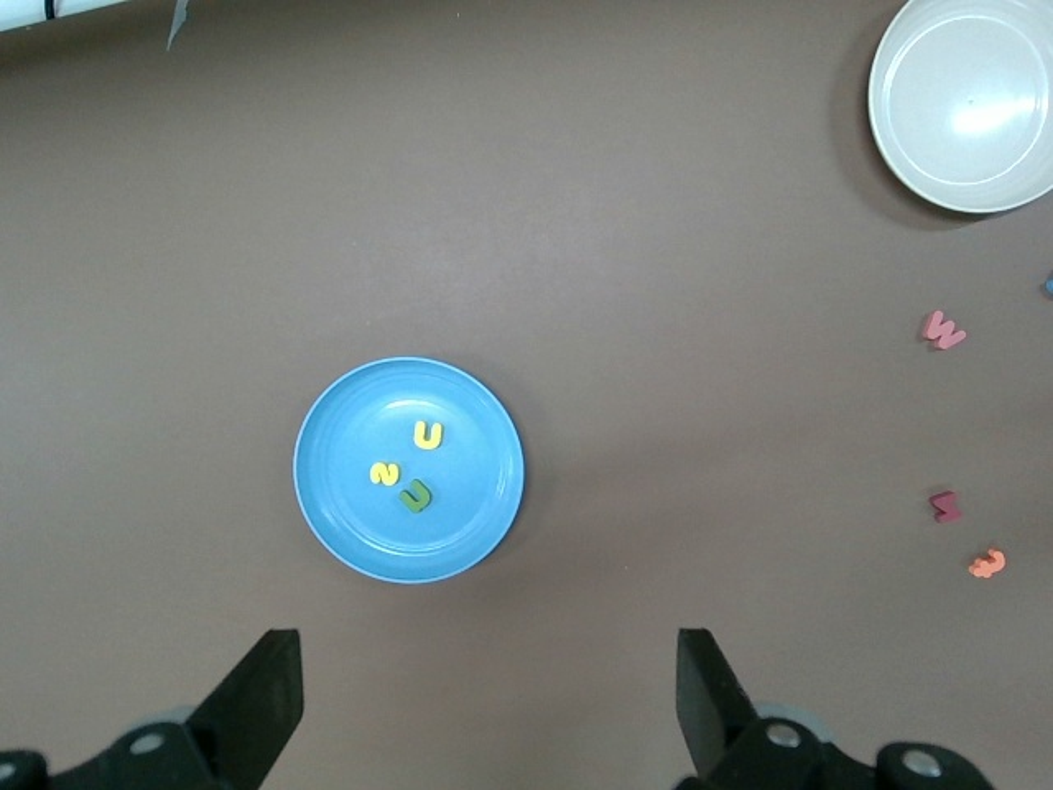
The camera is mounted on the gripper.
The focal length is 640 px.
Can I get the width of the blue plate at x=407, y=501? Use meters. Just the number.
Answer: 0.198
